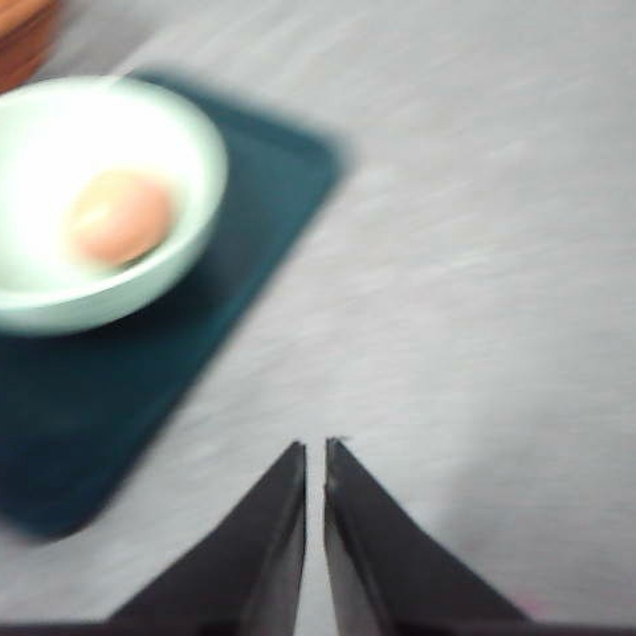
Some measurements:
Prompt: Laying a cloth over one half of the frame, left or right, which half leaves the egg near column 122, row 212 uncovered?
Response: right

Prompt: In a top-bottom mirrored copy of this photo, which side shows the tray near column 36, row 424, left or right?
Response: left

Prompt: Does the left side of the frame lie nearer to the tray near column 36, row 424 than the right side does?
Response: yes

